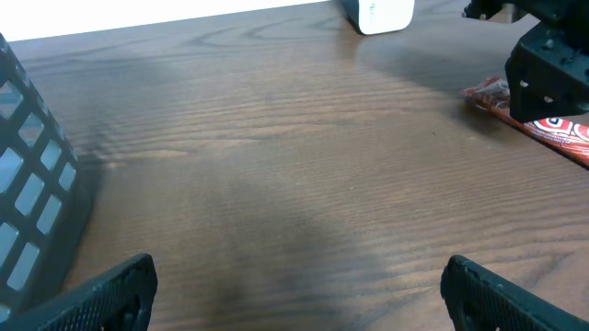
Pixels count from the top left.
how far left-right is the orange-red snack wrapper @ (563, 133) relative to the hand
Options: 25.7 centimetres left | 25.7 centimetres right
25.7 centimetres right

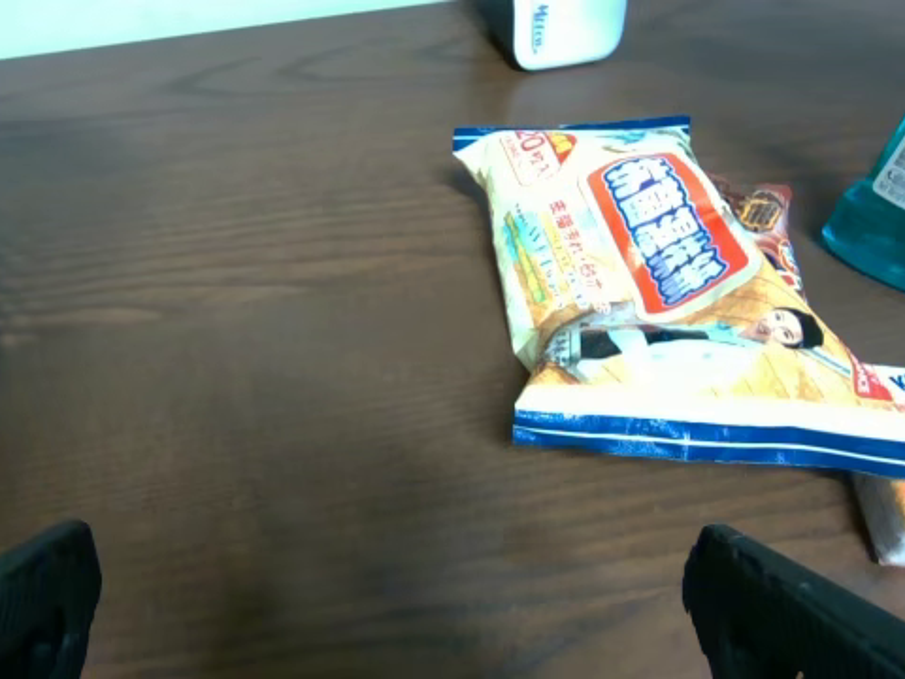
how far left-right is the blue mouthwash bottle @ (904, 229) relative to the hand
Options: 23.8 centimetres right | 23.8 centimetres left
23.8 centimetres right

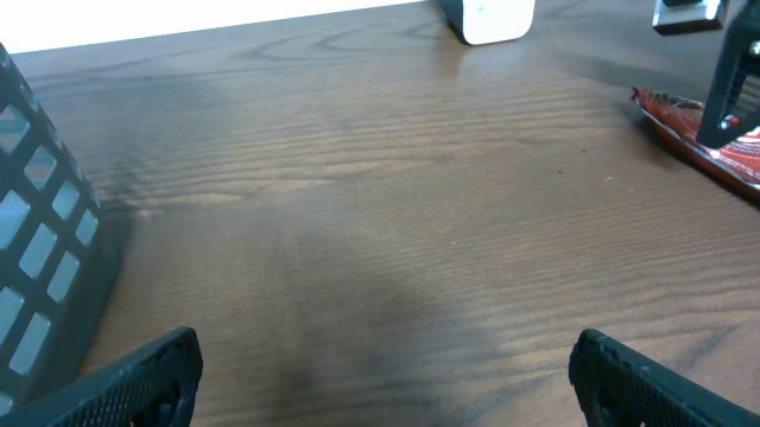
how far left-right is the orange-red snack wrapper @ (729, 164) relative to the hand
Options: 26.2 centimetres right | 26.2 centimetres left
26.2 centimetres right

